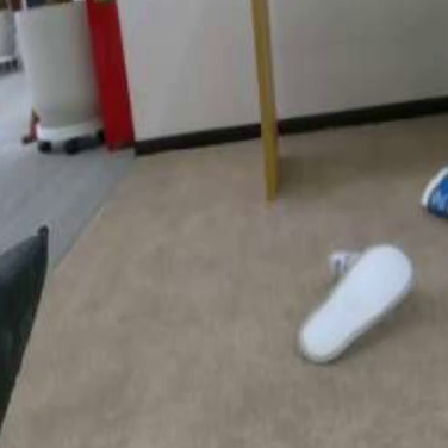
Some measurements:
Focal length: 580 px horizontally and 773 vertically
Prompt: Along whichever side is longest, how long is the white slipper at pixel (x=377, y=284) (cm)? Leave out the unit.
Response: 23.5

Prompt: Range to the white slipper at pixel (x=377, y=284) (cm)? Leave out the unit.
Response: 100.0

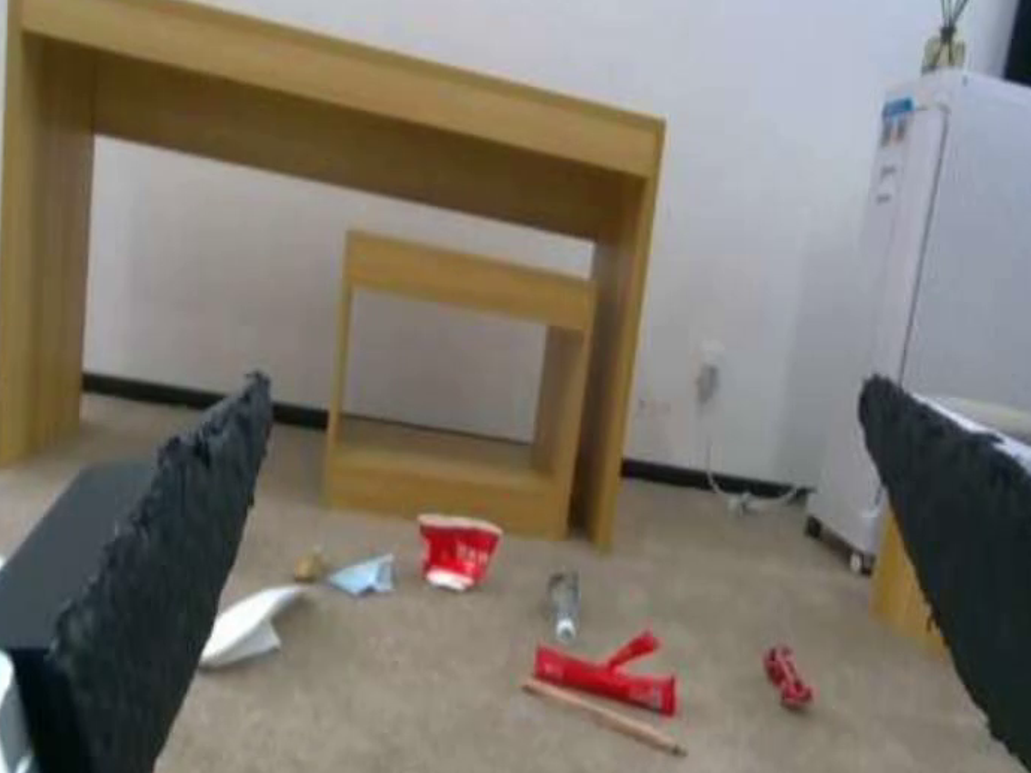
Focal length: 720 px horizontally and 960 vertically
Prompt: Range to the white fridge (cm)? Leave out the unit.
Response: 180.4

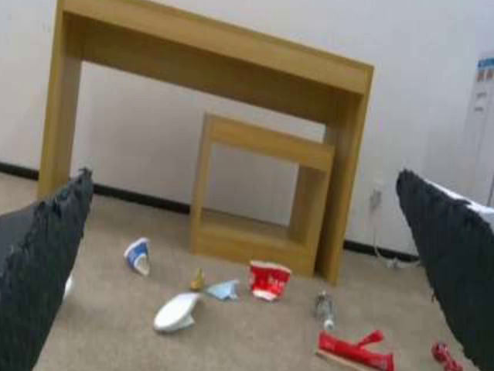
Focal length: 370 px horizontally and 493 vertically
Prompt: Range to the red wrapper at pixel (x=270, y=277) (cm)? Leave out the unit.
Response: 137.6

